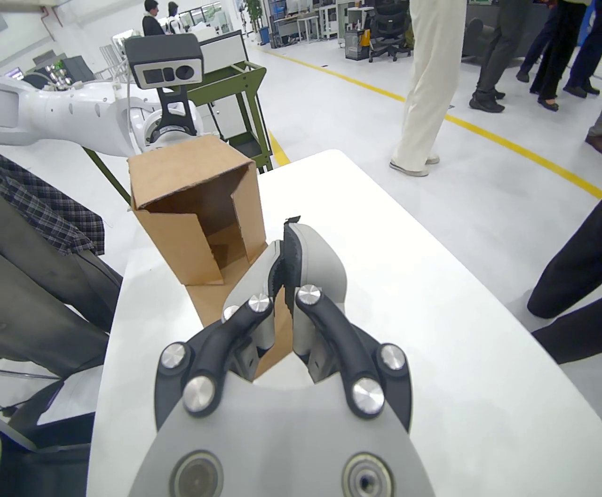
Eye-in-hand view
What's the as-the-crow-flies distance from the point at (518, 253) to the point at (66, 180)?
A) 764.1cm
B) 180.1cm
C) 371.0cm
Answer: C
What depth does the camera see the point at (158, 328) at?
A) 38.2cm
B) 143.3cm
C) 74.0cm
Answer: A
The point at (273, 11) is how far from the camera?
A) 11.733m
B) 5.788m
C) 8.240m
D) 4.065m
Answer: D
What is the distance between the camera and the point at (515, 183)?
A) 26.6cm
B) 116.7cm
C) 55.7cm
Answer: B
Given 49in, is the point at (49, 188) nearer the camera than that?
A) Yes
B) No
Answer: A
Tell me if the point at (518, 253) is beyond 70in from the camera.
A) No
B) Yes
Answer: A
